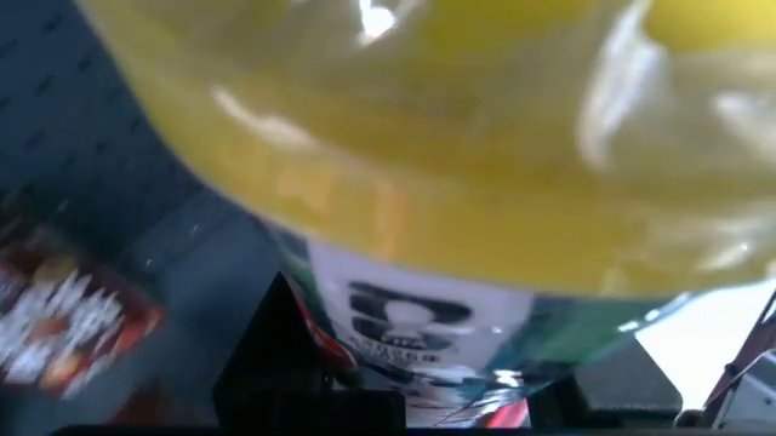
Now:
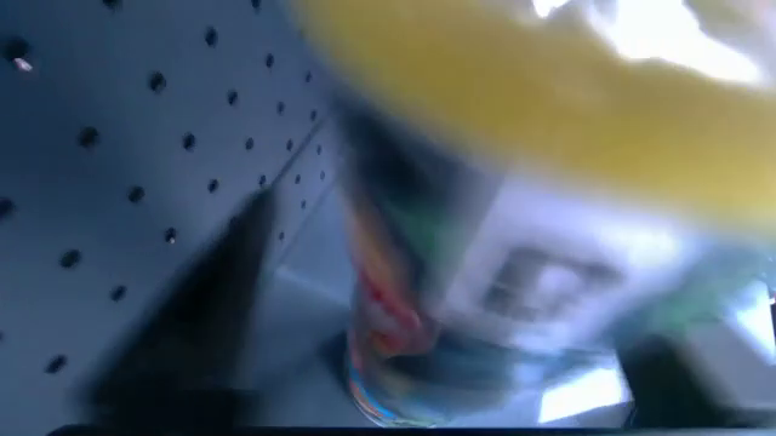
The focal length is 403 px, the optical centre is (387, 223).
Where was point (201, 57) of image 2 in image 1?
out of view
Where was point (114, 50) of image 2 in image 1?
out of view
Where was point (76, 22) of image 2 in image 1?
out of view
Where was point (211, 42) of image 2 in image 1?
out of view
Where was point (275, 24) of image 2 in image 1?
out of view
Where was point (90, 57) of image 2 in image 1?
out of view
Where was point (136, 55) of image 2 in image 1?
out of view
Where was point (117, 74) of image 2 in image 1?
out of view
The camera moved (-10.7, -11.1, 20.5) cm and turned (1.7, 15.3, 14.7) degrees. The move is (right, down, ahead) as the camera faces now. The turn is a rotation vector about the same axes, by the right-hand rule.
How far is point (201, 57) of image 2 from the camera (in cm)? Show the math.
In image 1: out of view, so can't triangulate
Depth by eye ≈ 12.6 cm
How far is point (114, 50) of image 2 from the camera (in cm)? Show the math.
In image 1: out of view, so can't triangulate
Depth by eye ≈ 9.8 cm
